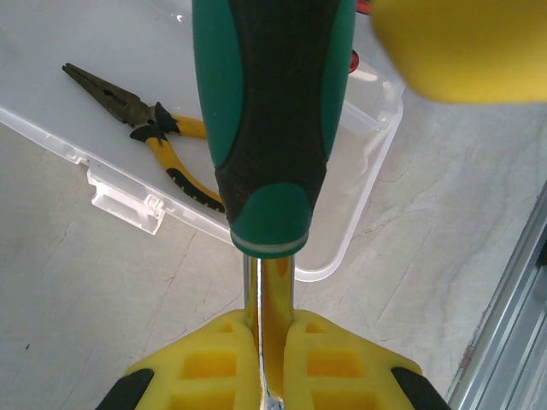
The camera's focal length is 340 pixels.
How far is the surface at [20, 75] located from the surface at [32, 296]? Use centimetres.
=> That's roughly 15.4 centimetres.
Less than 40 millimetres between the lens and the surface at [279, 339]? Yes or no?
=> No.
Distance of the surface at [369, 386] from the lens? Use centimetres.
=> Depth: 5.7 centimetres.
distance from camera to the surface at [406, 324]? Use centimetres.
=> Its depth is about 29.4 centimetres.
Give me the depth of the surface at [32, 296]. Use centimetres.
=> Maybe 22.1 centimetres.
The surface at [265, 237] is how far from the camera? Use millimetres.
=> Roughly 67 millimetres.
